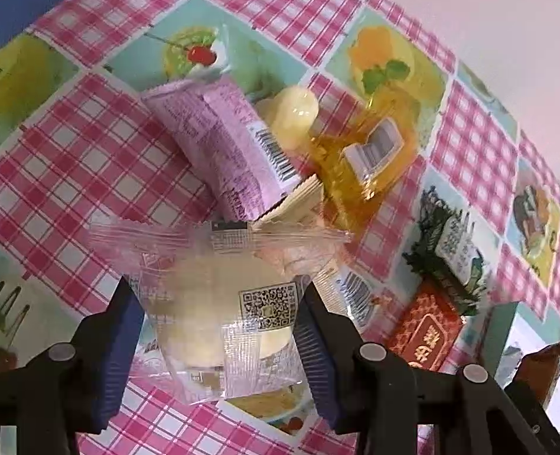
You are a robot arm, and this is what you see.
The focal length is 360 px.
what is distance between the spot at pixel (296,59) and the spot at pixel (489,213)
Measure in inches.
Approximately 9.1in.
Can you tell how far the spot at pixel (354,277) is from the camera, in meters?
Approximately 0.189m.
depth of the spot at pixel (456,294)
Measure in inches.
Approximately 9.7in.
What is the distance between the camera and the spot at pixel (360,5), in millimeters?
Approximately 309mm.
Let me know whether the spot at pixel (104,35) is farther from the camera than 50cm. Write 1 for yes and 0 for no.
0
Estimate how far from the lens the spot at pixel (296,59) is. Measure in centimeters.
Approximately 26.6cm.
